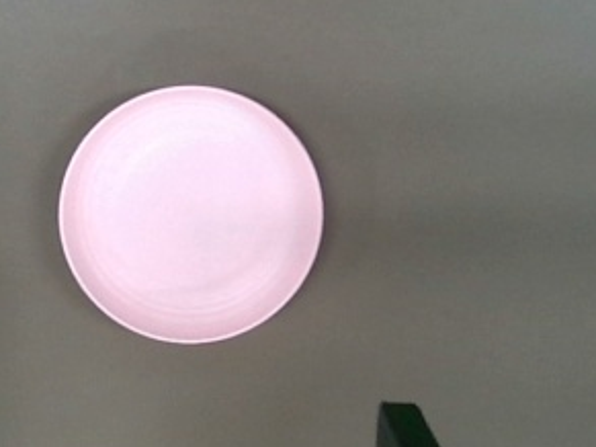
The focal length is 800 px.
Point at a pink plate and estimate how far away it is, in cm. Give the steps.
Pixel: (191, 193)
Edges: (60, 214), (322, 214)
Apparent span = 322 - 60 = 262 px
Real span ~ 19.9 cm
Distance from the camera = focal length * real span / apparent span = 800 * 19.9 / 262 = 60.8 cm
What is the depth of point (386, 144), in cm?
61.0
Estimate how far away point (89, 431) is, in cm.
64.6
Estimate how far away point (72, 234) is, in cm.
60.5
